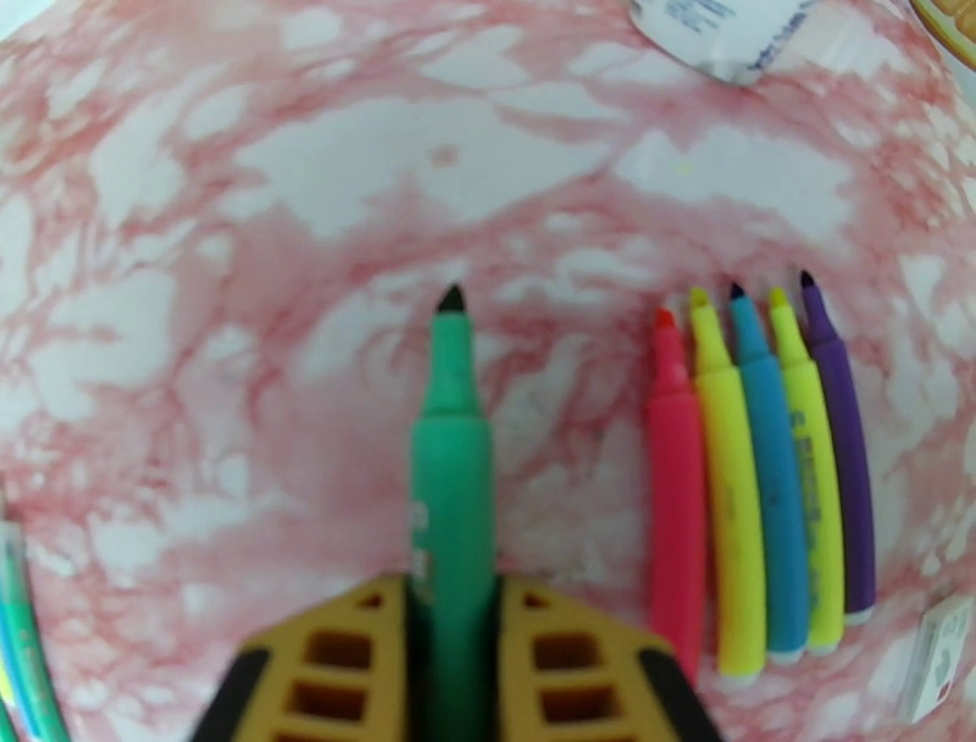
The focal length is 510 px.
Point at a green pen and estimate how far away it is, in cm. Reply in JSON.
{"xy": [452, 508], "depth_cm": 7.9}
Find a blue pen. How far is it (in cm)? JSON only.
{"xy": [781, 496], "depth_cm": 11.7}
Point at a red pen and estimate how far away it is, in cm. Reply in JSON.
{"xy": [672, 408], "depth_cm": 12.9}
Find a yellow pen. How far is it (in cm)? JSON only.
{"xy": [737, 524], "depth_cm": 11.7}
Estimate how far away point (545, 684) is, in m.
0.06
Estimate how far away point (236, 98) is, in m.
0.18
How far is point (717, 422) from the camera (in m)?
0.12
